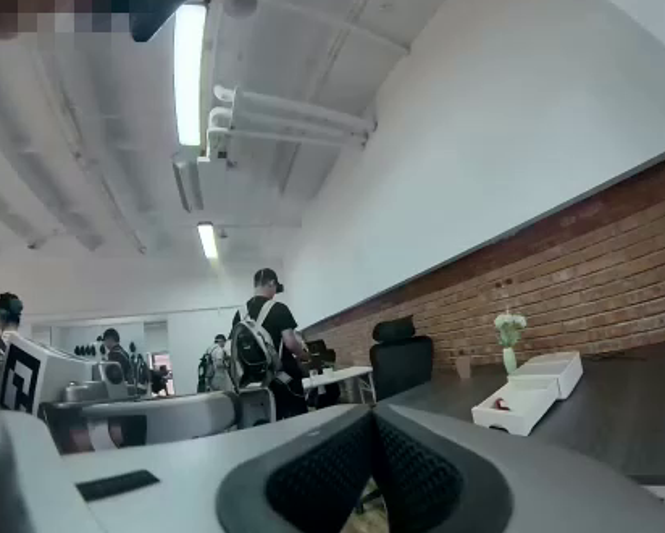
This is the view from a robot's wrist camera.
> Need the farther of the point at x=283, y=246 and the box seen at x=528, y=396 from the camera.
The point at x=283, y=246
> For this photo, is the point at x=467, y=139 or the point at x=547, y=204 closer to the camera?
The point at x=547, y=204
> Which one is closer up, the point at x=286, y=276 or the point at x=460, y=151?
The point at x=460, y=151
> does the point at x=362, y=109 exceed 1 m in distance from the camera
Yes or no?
Yes
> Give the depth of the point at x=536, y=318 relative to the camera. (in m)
0.941 m
